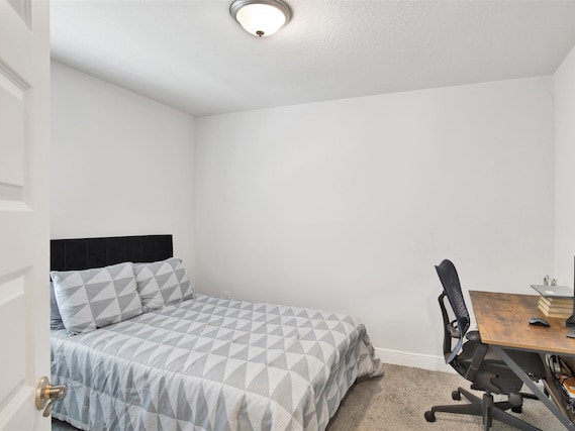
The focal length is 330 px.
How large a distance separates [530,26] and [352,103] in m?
1.50

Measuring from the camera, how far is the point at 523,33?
199cm

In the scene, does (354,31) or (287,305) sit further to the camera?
(287,305)

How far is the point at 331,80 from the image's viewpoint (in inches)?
109

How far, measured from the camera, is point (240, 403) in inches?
64.1

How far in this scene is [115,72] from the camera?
9.02 feet

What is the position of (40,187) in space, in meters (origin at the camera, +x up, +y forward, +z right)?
(0.07, 0.79, -0.57)

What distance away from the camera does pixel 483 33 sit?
201 cm

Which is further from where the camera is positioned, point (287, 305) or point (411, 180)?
point (287, 305)

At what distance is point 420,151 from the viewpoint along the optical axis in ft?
9.62

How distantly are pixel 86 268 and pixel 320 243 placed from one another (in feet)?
6.74

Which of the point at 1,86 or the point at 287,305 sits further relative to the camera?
the point at 287,305

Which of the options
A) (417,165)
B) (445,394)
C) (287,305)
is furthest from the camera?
(287,305)

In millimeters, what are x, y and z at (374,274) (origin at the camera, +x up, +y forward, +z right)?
(-554, 3110, 826)

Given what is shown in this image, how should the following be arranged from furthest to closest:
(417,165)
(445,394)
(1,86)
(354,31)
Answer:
(417,165)
(445,394)
(354,31)
(1,86)

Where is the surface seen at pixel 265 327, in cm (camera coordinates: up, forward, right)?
(-83, 247, -16)

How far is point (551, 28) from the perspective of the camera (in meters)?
1.93

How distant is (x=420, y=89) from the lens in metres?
2.90

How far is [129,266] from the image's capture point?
281cm

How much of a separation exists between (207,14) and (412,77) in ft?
5.45

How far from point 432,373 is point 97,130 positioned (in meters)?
3.57

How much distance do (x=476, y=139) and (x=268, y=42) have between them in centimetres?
188

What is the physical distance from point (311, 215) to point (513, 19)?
2.16 metres
